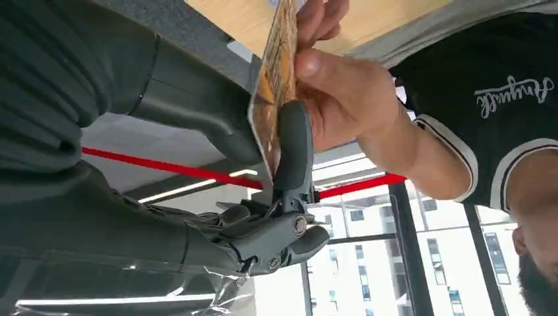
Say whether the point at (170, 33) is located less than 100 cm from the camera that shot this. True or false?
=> false
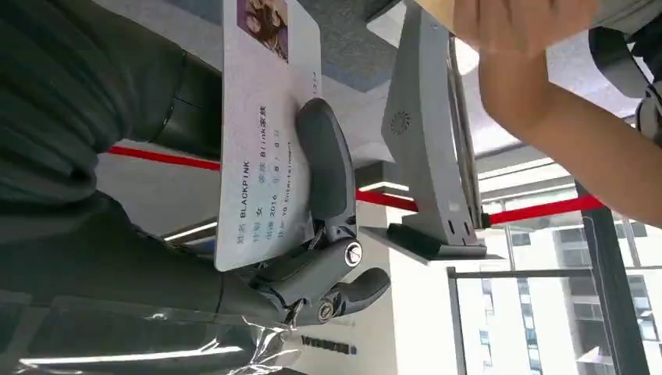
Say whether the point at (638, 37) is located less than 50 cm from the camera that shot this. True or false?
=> false
